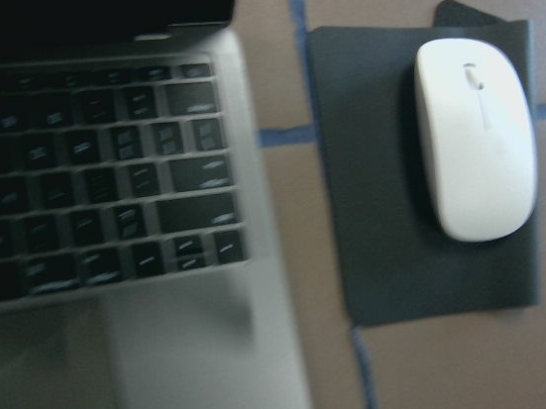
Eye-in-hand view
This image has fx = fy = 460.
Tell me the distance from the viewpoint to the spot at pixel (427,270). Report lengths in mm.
254 millimetres

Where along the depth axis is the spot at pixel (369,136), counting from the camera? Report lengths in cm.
25.3 centimetres

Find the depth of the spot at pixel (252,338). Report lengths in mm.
225 millimetres

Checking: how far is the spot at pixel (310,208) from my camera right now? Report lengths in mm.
241 millimetres

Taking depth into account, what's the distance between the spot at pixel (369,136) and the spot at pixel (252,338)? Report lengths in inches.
4.9 inches

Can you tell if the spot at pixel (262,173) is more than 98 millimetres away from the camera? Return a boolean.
True

